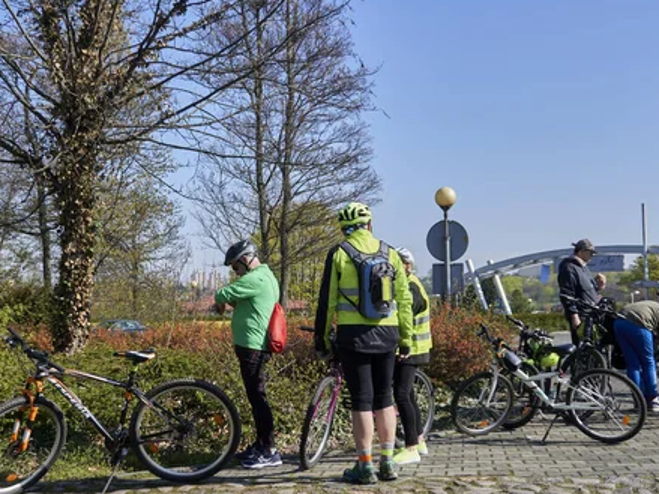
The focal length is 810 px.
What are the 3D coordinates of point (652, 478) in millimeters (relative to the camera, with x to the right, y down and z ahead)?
(2156, 1548, 5545)

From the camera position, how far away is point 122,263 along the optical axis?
23645 millimetres

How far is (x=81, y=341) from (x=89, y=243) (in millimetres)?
1238

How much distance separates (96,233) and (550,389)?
589cm

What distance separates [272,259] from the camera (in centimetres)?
2563

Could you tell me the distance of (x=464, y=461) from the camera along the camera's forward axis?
6.29 meters

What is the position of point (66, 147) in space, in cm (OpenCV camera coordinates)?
(-305, -115, 932)

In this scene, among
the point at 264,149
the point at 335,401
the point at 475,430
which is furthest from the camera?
the point at 264,149

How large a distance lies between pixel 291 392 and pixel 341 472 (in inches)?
54.3

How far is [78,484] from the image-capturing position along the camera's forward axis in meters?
5.70

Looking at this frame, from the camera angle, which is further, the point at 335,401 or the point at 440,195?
the point at 440,195

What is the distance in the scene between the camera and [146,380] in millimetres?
6859

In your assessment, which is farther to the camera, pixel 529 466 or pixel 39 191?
pixel 39 191

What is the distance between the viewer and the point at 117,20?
33.3 ft

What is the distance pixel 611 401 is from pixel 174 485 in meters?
3.75

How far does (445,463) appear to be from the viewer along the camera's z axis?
6.24m

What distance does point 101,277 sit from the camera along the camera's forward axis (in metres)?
22.5

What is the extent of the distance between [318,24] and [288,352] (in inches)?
176

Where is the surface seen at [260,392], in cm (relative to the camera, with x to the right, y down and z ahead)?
(-52, 110, 611)

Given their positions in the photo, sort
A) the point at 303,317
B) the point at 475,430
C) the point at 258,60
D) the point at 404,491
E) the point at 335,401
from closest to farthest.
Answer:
1. the point at 404,491
2. the point at 335,401
3. the point at 475,430
4. the point at 258,60
5. the point at 303,317

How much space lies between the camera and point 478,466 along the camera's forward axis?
6079 millimetres

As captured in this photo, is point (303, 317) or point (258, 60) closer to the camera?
point (258, 60)

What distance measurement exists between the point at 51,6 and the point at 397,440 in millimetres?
6313
